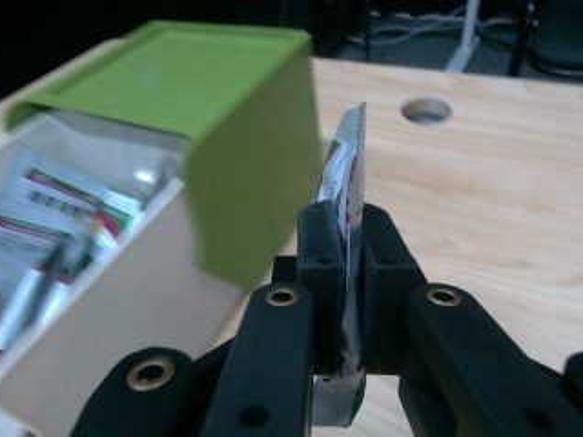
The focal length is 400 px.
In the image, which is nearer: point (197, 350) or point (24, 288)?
point (24, 288)

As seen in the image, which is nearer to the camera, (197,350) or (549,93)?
(197,350)

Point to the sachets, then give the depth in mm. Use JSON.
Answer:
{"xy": [26, 219], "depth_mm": 238}

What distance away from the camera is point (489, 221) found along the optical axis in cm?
28.6

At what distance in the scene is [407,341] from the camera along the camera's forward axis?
7.6cm

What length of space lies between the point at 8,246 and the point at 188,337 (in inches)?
4.58

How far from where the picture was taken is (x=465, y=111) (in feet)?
1.26

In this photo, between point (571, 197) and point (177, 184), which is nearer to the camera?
point (177, 184)

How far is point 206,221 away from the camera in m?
0.20

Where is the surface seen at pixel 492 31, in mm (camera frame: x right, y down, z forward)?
(952, -883, 1838)

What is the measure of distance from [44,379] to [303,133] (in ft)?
0.66

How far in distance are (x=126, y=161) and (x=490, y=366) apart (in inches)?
9.53

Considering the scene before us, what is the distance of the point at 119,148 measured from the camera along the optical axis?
243mm

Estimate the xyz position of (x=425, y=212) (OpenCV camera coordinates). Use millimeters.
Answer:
(103, -5, 302)

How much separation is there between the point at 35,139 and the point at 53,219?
0.165 ft

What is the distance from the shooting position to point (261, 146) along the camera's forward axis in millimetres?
232

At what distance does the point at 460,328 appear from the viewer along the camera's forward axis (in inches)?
2.45

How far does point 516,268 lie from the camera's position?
10.07 inches

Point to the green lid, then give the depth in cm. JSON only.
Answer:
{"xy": [190, 93], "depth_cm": 21.7}

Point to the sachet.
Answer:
(347,173)
